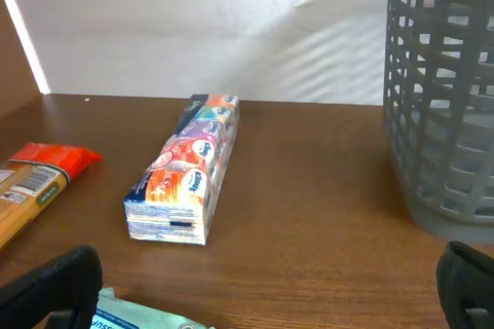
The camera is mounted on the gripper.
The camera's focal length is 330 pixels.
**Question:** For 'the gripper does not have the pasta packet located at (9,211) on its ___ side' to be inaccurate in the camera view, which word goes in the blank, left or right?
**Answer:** Left

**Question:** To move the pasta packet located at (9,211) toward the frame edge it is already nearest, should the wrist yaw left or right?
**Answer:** Right

